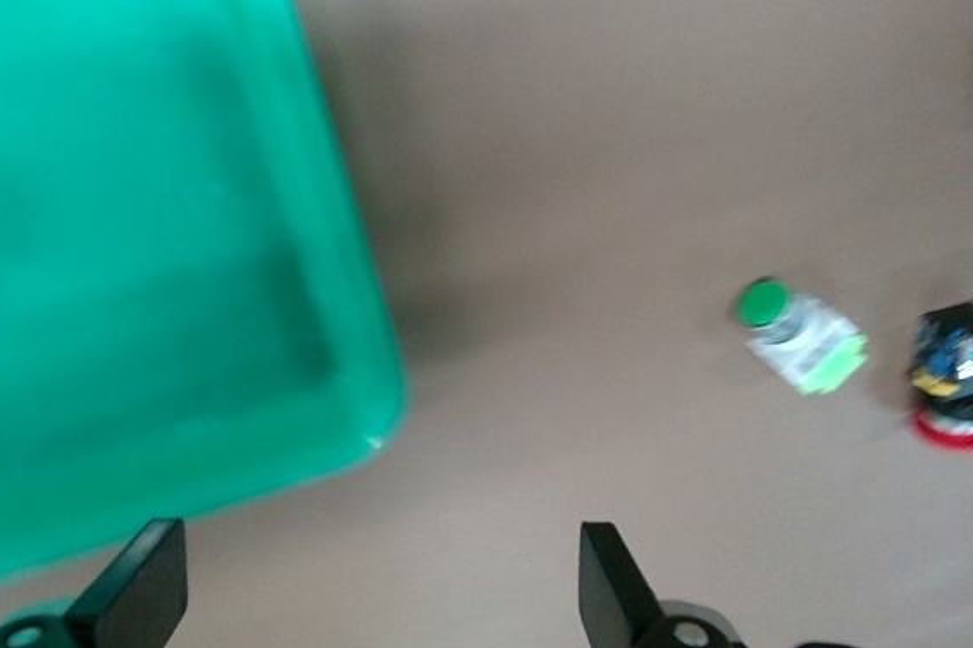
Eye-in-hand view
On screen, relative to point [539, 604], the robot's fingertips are higher.
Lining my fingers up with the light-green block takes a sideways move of 212 mm right.
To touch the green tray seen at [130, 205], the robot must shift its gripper 102 mm left, 83 mm up and 93 mm forward.
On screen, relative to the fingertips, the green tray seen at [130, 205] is higher.
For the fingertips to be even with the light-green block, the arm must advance 162 mm.
